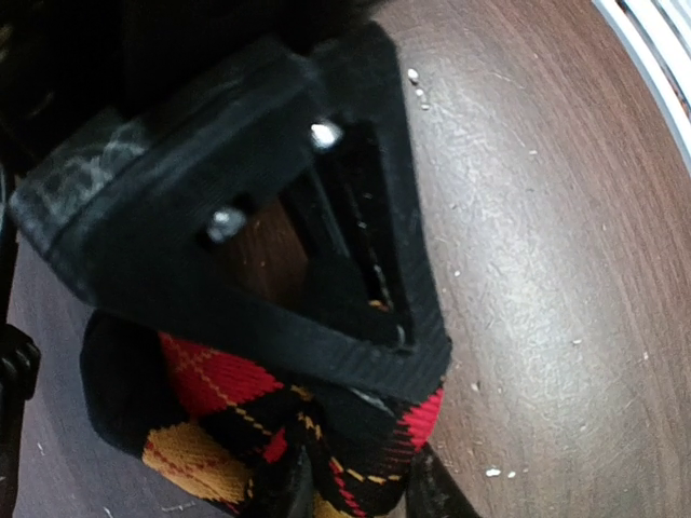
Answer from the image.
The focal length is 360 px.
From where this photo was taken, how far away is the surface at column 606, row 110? 107 millimeters.
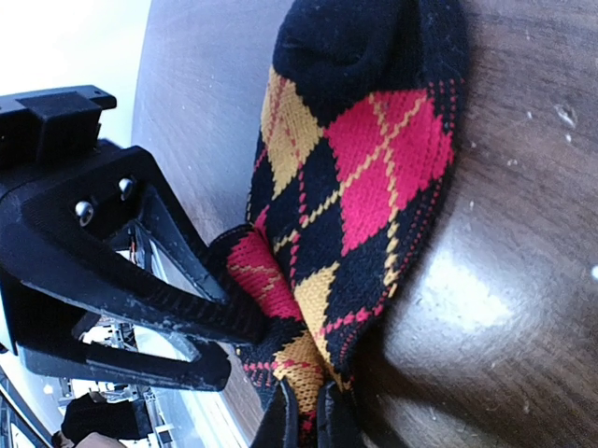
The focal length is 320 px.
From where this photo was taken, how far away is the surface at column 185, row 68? 195 millimeters.
